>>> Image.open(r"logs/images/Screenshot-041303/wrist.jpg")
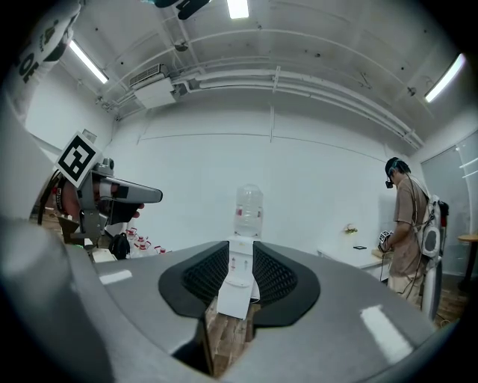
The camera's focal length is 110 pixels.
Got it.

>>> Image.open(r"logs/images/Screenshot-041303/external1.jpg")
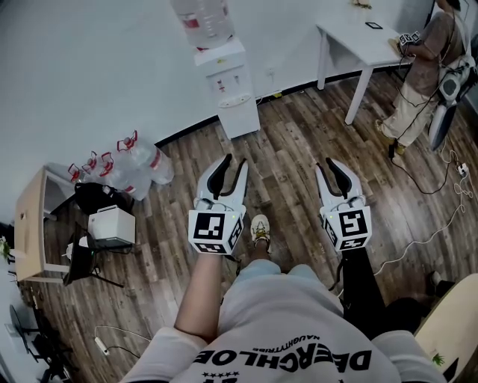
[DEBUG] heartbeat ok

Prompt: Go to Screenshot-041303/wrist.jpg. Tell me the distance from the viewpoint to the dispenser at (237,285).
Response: 0.79 m

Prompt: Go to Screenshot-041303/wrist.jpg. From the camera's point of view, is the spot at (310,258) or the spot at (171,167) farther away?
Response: the spot at (171,167)

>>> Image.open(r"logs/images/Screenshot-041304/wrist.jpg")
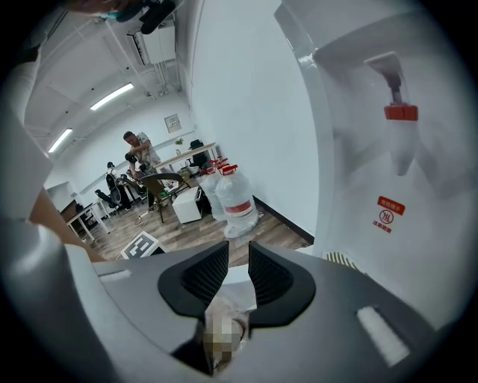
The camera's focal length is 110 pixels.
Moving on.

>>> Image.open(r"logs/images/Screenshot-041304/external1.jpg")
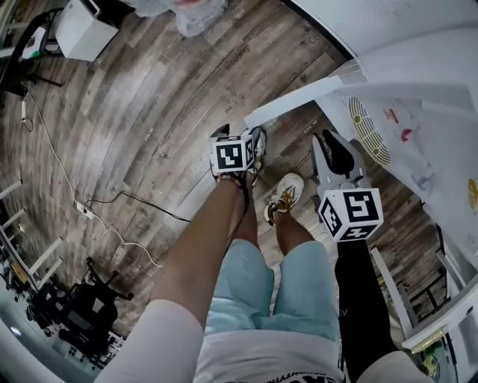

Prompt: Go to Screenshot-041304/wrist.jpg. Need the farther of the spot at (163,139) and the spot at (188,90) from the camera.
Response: the spot at (163,139)

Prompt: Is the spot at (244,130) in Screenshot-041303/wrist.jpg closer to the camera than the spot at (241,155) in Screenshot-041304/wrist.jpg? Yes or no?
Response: no

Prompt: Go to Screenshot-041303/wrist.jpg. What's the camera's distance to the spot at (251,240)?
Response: 0.95 m

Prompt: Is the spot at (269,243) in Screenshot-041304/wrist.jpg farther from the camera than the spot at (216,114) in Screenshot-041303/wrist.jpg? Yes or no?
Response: no

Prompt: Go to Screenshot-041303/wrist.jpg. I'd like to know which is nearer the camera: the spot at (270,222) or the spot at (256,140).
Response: the spot at (270,222)

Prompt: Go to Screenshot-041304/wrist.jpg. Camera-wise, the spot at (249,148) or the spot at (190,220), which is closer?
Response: the spot at (249,148)

